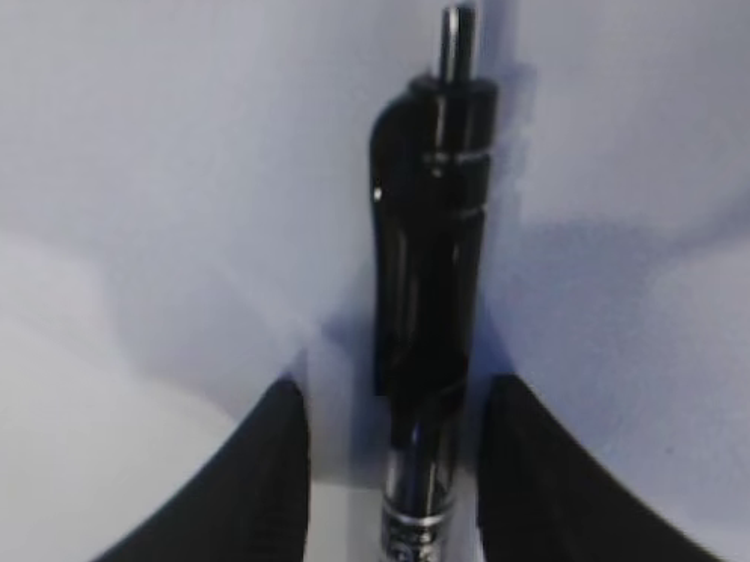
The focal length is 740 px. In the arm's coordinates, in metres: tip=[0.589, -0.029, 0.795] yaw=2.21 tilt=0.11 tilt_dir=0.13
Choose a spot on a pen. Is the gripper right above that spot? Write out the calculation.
Pen: pixel (432, 215)
Where the gripper would land: (390, 402)
Error right in the image ≈ 0.005 m
Error up in the image ≈ 0.039 m
Image right, in the arm's axes = (cos(yaw), sin(yaw)) = (cos(2.21), sin(2.21)) = (-0.597, 0.803)
Image up, in the arm's axes = (-sin(yaw), cos(yaw)) = (-0.803, -0.597)
Move = error right * image right + error up * image up = 0.005 * (-0.597, 0.803) + 0.039 * (-0.803, -0.597) = (-0.034, -0.019) m
Goal = tip + move = (0.589, -0.029) + (-0.034, -0.019) = (0.555, -0.048) m
Distance to move = sqrt((-0.034)^2 + (-0.019)^2) = 0.039 m
Lined up (within 0.02 m)? 0.039 >= 0.02, so no
